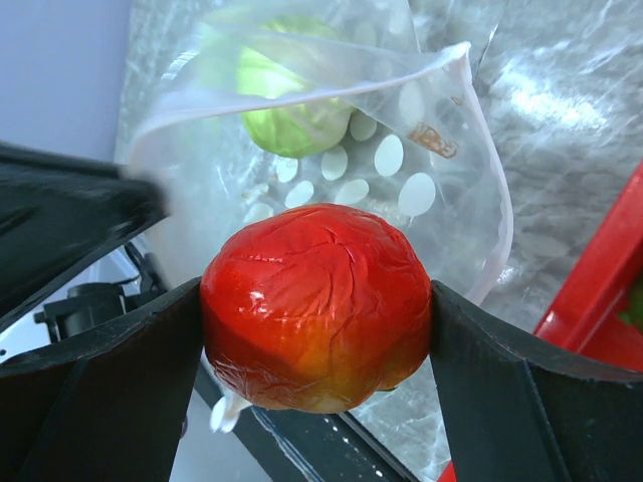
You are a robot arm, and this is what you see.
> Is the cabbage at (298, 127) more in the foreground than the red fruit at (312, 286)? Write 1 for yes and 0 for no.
0
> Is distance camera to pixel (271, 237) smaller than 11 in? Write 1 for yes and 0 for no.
1
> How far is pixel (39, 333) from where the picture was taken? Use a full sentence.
In camera coordinates, pixel (39, 333) has a depth of 14.6 in.
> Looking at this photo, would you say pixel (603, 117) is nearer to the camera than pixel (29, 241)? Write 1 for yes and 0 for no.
0
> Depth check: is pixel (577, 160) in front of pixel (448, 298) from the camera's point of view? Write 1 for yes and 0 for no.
0
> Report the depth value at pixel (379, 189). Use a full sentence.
The distance from the camera to pixel (379, 189) comes out to 12.1 in.
